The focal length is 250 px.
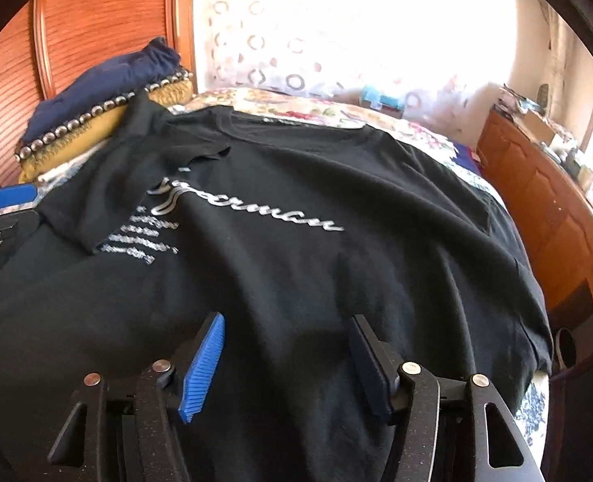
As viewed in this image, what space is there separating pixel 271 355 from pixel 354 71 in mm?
1986

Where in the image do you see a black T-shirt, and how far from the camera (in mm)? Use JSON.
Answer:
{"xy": [333, 268], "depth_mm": 148}

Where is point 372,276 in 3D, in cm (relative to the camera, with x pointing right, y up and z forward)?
(4.5, -2.1, 14.3)

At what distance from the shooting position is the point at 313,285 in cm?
13.9

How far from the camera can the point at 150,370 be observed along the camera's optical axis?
0.064 m

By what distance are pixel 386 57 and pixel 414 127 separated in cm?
80.3

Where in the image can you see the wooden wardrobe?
[68,43]

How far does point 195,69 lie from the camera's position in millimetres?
1699

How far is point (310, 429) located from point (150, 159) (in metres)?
0.227

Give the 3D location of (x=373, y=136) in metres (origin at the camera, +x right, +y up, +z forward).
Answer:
(0.088, 0.119, 0.260)

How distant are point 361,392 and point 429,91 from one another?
2.028 meters

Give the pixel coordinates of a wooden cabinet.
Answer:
(558, 227)

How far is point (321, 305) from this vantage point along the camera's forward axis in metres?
0.131

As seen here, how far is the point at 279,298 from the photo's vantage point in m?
0.129

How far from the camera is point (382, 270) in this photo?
14.7cm

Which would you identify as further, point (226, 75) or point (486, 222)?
point (226, 75)

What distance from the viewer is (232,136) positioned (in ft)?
0.830

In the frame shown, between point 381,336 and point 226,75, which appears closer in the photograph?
point 381,336

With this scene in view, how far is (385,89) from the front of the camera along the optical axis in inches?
61.22

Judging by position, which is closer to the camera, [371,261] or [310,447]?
[310,447]
